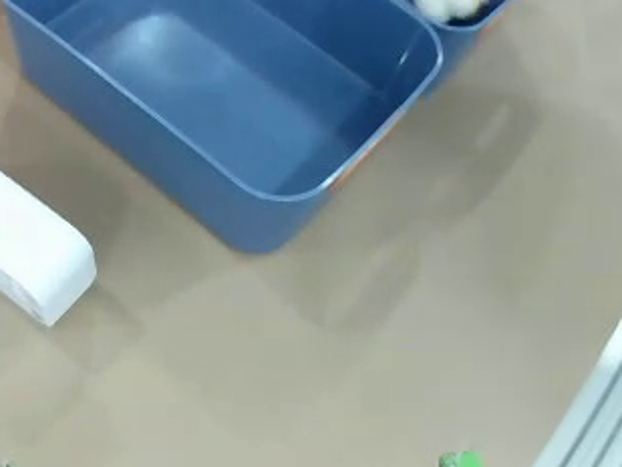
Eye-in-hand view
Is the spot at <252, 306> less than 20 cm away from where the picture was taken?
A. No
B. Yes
A. No
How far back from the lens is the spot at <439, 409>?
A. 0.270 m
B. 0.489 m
B. 0.489 m
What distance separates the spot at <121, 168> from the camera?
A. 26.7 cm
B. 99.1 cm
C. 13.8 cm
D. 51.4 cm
D. 51.4 cm
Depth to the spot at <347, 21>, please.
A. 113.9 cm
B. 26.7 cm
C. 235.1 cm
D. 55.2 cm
D. 55.2 cm
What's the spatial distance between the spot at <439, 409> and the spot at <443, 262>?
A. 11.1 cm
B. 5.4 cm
A. 11.1 cm
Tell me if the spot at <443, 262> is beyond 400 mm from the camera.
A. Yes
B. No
A. Yes
